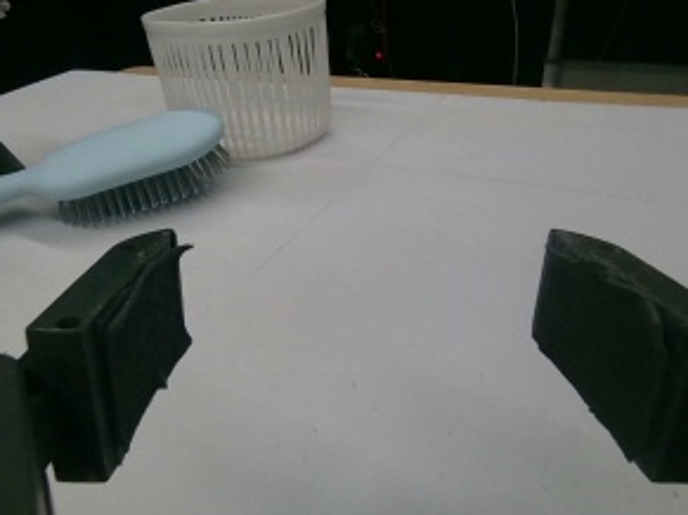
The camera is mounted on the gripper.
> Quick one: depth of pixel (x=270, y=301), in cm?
22.9 centimeters.
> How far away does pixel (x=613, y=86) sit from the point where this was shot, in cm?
152.9 centimeters.
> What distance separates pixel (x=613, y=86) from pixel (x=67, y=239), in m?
1.637 meters.
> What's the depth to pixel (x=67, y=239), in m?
0.287 meters.
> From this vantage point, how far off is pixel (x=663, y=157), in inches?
12.5 inches.
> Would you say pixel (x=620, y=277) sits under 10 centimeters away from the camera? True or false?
True.
